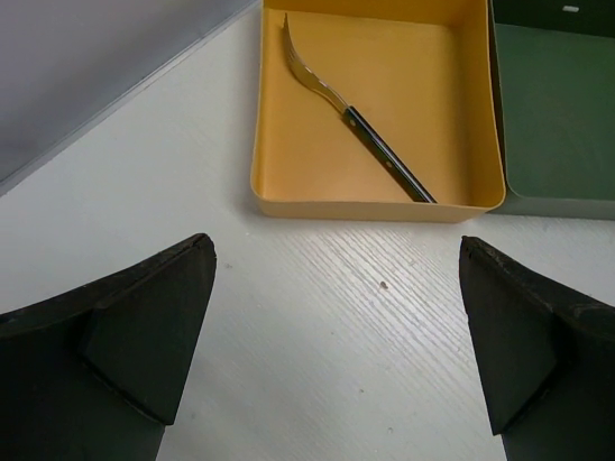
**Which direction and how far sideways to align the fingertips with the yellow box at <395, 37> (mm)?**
Approximately 45 millimetres right.

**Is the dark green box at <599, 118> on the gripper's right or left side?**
From what I can see, right.

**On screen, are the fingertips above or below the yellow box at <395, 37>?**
The fingertips appear below the yellow box at <395, 37> in the photo.

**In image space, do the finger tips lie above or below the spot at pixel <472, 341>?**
The finger tips appear above the spot at pixel <472, 341> in the image.

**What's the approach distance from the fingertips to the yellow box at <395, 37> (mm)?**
291 millimetres in the pointing direction.

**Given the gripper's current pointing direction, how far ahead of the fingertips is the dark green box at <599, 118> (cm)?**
Around 24.3 centimetres to go.

